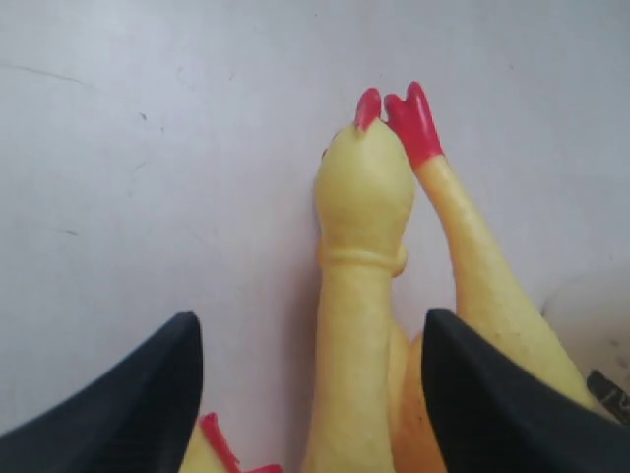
> Could you check if the spot at x=15, y=361 is closer to the camera than 230 mm?
Yes
> Which is closest to the camera between the spot at x=315, y=73 and the spot at x=600, y=401?
The spot at x=600, y=401
> What's the distance to the spot at x=556, y=247 from the camera position in millimeters? Roughly is fine.
Around 309 mm
> What is the direct line distance between the spot at x=600, y=401 and the spot at x=556, y=247 in millimeters? Roughly is fine.
Around 104 mm
> Can you see whether the spot at x=324, y=82 or the spot at x=194, y=284 is farther from the camera?
The spot at x=324, y=82
> Let me know the depth of the spot at x=303, y=159. Answer in millimeters. Roughly is fine.
Around 256 mm
